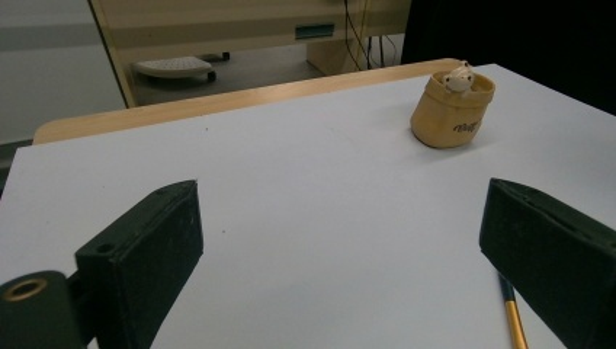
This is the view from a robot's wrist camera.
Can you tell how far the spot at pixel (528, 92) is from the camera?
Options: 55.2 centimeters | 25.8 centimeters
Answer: 55.2 centimeters
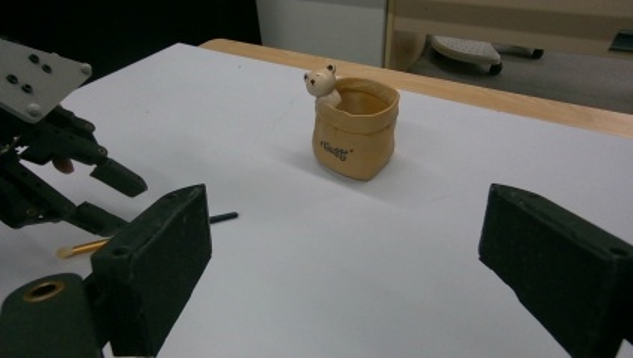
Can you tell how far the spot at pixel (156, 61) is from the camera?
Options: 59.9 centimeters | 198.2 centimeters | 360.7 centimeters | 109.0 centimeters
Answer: 59.9 centimeters
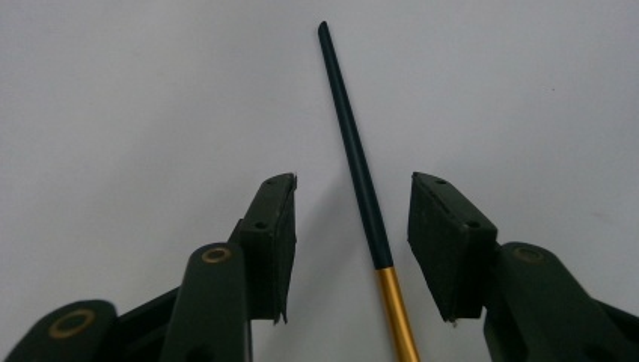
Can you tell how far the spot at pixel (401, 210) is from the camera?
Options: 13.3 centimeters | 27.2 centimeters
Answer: 13.3 centimeters
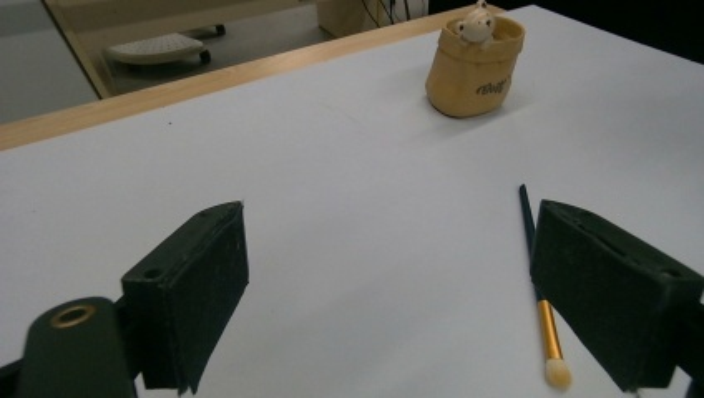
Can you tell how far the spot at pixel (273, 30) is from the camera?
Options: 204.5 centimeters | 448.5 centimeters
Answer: 204.5 centimeters
